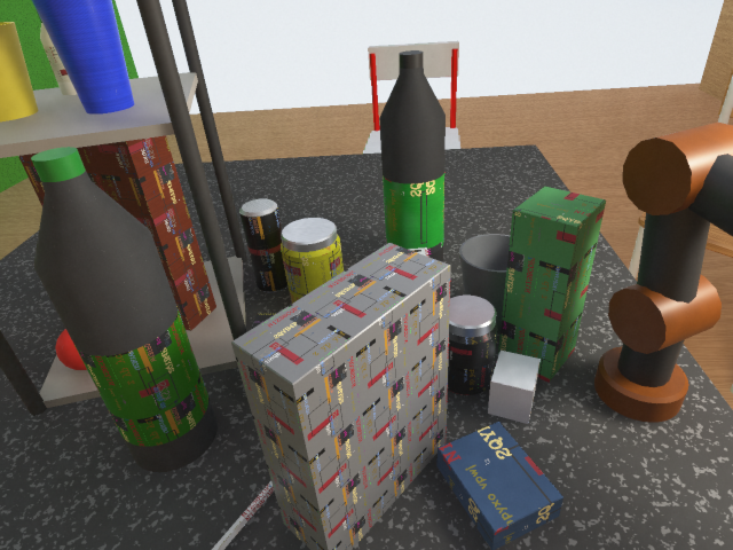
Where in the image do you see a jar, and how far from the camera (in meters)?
(471, 344), 0.494 meters

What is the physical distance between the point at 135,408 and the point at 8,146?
0.25 m

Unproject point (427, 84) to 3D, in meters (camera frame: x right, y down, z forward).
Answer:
(0.078, -0.242, 0.620)

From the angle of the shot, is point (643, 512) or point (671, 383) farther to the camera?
point (671, 383)

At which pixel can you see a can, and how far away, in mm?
(265,243), 689 mm

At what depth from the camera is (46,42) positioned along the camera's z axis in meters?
0.56

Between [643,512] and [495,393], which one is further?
[495,393]

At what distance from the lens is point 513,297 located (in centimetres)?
52.7

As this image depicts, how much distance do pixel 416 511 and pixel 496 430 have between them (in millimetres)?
106

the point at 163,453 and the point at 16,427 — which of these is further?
the point at 16,427

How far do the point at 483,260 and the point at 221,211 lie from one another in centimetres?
58.5

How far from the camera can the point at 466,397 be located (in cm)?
53.9

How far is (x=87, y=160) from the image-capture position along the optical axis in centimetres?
55.5

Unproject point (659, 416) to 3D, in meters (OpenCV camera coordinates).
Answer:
(0.291, 0.140, 0.485)

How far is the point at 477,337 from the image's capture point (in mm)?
495

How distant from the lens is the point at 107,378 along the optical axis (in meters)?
0.42

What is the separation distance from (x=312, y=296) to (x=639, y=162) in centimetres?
29.2

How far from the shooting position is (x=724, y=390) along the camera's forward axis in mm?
1508

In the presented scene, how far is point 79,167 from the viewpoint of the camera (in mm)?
358

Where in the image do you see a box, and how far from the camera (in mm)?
(549, 275), 484 mm
